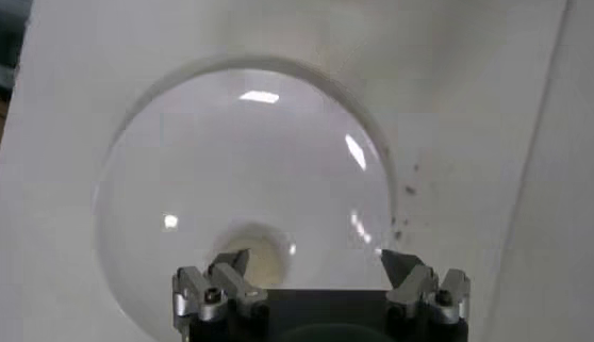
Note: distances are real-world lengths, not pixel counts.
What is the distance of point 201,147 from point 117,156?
0.275 ft

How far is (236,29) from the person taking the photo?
385 mm

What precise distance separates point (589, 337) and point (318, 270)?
1.311 feet

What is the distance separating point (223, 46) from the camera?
1.260 feet

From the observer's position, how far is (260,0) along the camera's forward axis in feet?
1.270

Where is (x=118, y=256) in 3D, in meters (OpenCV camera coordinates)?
(-0.189, 0.090, 0.369)

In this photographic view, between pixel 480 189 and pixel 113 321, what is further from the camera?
pixel 480 189

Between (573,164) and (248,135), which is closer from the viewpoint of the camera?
(248,135)

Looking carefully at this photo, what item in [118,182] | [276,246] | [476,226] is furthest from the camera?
[476,226]

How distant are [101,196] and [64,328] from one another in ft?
0.503

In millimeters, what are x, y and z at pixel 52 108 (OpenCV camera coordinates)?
(-254, -65, 362)

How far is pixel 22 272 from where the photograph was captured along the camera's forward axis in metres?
0.365

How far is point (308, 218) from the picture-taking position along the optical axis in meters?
0.406

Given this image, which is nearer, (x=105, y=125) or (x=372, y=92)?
(x=105, y=125)

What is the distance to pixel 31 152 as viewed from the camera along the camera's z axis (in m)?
0.361

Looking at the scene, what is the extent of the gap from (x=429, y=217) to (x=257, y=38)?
298mm

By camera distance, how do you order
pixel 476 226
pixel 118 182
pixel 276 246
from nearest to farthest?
pixel 118 182 → pixel 276 246 → pixel 476 226

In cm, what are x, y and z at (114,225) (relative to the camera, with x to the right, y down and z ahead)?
(-19.3, 5.7, 36.7)

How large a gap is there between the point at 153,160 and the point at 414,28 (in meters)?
0.337

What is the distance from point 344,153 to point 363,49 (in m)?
0.126

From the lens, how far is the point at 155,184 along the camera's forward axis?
14.76 inches

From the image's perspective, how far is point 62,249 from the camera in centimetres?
37.0

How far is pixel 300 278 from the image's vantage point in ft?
1.340
